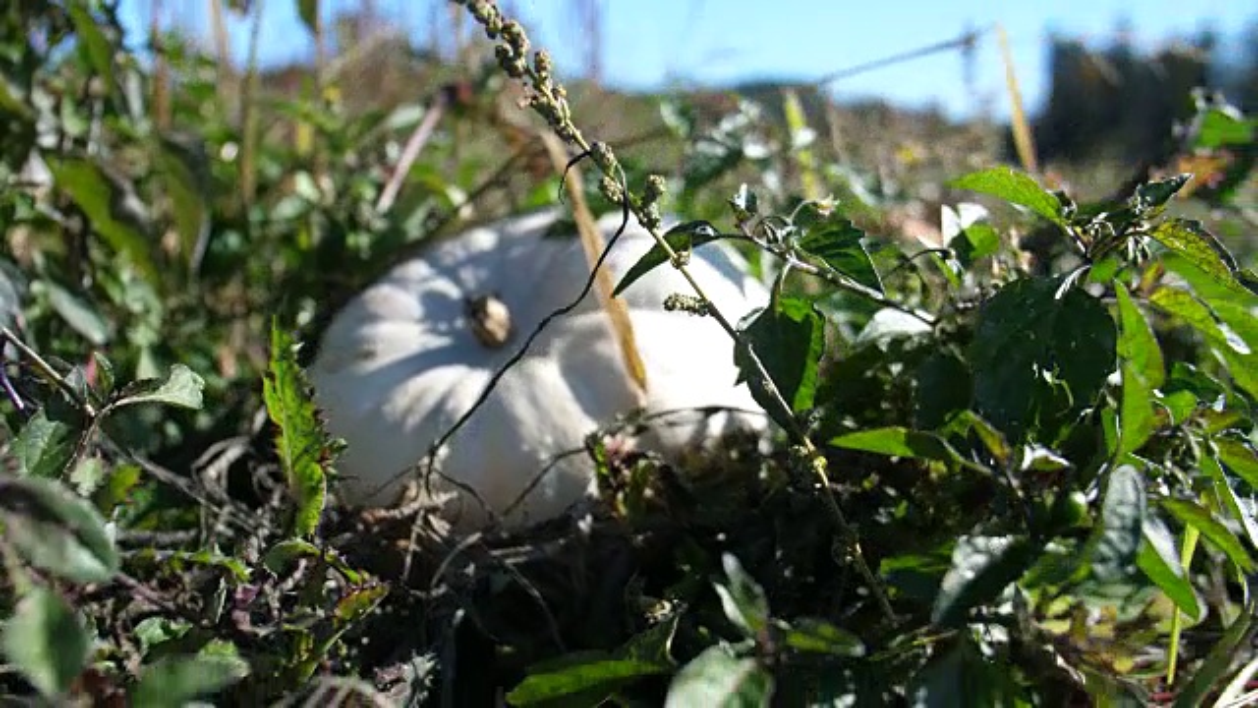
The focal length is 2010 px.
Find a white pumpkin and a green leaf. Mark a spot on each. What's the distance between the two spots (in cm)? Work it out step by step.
White pumpkin: pixel (545, 392), depth ≈ 103.6 cm
Green leaf: pixel (295, 433), depth ≈ 81.2 cm
Gap in the image plane ≈ 9.2 cm
Depth gap = 103.6 - 81.2 = 22.4 cm
Distance = √(gap in the image plane² + depth gap²) = √(9.2² + 22.4²) = 24.2 cm
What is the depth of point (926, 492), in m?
0.867
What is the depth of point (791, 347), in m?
0.807
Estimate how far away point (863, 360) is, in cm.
89.2
